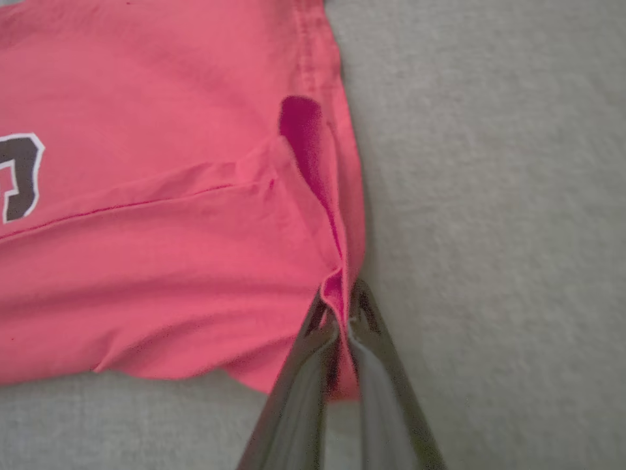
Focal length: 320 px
Which one is less deep in the scene, the surface at (349, 160) or the surface at (29, 171)? Format: JSON -> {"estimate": "surface at (349, 160)"}
How much distance separates the camera from the surface at (454, 164)? (Unit: inches) Format: JSON -> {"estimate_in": 4.4}
How far away from the viewer does the surface at (380, 127) sit? (Unit: inches) Format: JSON -> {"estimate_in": 4.9}
distance from camera to the surface at (162, 440)? (Unit: inches) Format: JSON -> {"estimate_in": 4.1}
Give me the range from the camera to the surface at (607, 95). (Unit: inches) Format: JSON -> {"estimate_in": 4.4}
What is the depth value of the surface at (248, 279)? (Unit: inches) Format: JSON -> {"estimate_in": 4.4}
